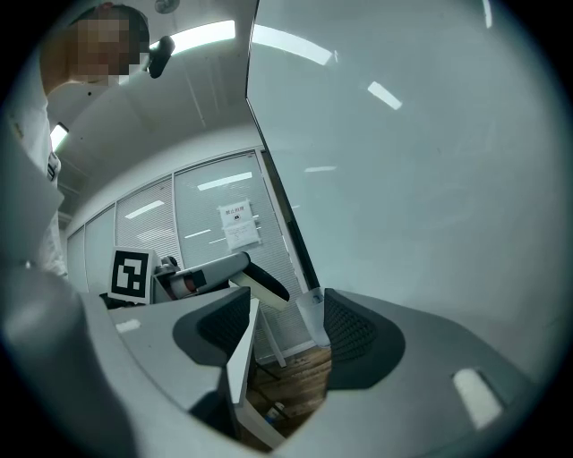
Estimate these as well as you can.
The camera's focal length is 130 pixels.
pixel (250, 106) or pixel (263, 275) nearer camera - Pixel (263, 275)
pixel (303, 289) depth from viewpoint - 1251 millimetres
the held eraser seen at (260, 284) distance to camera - 189 millimetres
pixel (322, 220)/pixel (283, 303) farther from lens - Pixel (322, 220)
